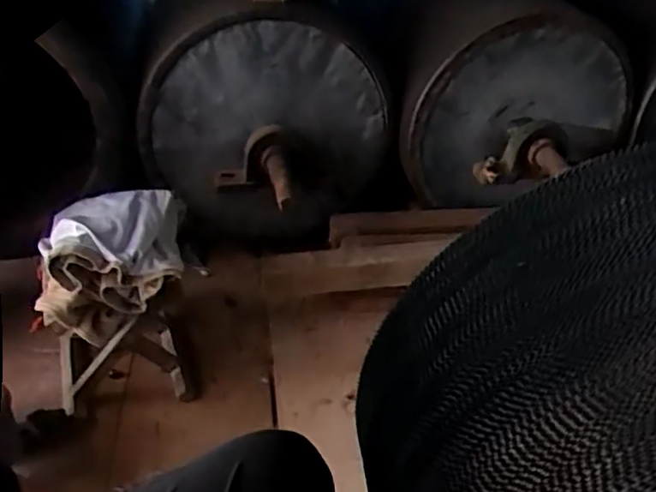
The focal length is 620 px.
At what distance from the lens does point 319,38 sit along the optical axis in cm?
125.0

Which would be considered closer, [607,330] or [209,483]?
[607,330]

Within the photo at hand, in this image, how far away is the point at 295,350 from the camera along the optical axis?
137.9 centimetres

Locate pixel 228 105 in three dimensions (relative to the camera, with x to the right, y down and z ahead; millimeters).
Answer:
(-213, -299, 1321)

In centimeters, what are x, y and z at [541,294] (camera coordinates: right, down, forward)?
(18.4, 4.2, 53.2)

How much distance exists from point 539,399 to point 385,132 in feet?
3.357

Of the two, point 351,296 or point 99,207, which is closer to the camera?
point 99,207

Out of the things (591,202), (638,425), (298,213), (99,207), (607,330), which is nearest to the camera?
(638,425)

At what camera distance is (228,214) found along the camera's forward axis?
4.808ft

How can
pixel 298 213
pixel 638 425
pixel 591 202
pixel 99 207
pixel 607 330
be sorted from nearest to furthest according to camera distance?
pixel 638 425
pixel 607 330
pixel 591 202
pixel 99 207
pixel 298 213

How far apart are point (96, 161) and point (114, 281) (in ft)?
1.772

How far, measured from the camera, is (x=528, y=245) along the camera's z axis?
21.68 inches

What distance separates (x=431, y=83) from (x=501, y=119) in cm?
20.3

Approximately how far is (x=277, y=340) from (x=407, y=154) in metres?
0.508

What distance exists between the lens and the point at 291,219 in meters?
1.434

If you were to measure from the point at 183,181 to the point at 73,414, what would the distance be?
54.9 cm

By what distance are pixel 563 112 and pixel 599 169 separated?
2.946 ft

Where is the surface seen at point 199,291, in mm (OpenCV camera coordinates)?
(-310, 108, 1487)

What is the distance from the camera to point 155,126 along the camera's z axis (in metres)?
1.333

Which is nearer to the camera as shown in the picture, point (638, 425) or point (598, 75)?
point (638, 425)

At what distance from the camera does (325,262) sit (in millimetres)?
1273

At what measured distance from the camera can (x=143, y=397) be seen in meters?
1.202

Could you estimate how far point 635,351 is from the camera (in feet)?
1.413
